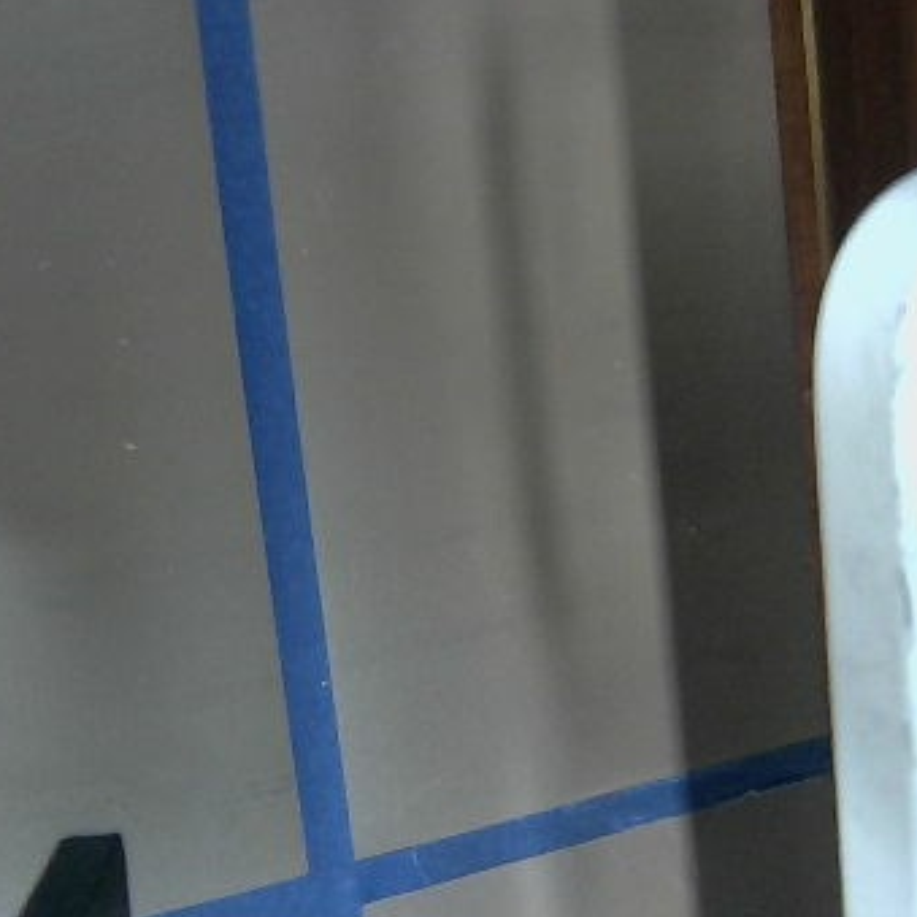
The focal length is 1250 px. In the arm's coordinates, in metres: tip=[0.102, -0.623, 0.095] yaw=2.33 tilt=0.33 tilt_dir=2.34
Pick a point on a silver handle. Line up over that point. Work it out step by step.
Silver handle: pixel (896, 561)
Where the gripper would land: (310, 642)
Offset right in the image ≈ 0.029 m
Offset up in the image ≈ 0.045 m
Image right, in the arm's axes = (cos(yaw), sin(yaw)) = (cos(2.33), sin(2.33)) = (-0.688, 0.725)
Image up, in the arm's axes = (-sin(yaw), cos(yaw)) = (-0.725, -0.688)
Move = offset right × image right + offset up × image up = 0.029 × (-0.688, 0.725) + 0.045 × (-0.725, -0.688) = (-0.053, -0.010) m
New position = tip + move = (0.102, -0.623) + (-0.053, -0.010) = (0.049, -0.633) m
Distance to move = √((-0.053)² + (-0.010)²) = 0.054 m
Already lined up (within 0.02 m)? 0.054 ≥ 0.02, so no
